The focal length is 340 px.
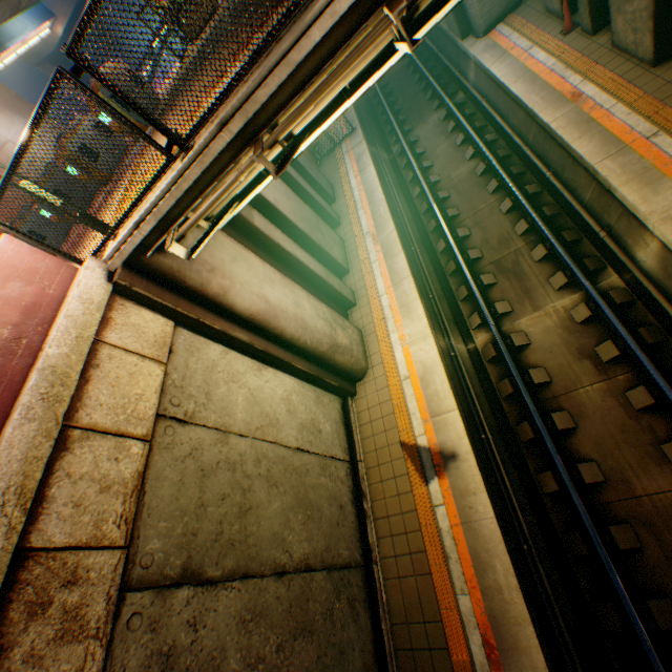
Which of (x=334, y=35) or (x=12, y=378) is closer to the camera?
(x=334, y=35)

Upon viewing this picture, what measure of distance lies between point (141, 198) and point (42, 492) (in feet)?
11.3

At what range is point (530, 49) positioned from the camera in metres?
9.84

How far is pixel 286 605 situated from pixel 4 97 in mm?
21201

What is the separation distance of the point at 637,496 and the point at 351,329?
6.49 meters

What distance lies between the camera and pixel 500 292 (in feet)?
28.7

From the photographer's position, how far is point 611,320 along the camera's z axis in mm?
6641

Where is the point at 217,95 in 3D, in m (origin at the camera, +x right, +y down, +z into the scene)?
(-1.33, -2.71, 3.79)

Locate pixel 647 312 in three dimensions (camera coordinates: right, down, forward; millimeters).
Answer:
(6287, -477, 6785)

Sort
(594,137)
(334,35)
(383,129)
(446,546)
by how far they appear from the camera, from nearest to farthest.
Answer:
1. (334,35)
2. (446,546)
3. (594,137)
4. (383,129)

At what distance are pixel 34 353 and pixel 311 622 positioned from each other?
5.44 m

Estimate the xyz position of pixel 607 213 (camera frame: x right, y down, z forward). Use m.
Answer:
(6.00, -2.71, 7.43)

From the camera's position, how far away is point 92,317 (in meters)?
4.44

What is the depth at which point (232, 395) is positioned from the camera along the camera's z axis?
5.96 meters

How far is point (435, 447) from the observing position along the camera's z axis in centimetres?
697

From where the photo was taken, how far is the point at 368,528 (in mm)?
7020

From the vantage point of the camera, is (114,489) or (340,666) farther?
(340,666)

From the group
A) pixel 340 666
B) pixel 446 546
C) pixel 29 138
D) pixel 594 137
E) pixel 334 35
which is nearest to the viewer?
pixel 334 35

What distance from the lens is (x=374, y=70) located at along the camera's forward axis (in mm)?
5098

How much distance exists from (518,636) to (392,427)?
3902 mm

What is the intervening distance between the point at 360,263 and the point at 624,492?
8.29 meters

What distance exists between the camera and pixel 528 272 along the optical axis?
848 cm

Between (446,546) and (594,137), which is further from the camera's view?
(594,137)
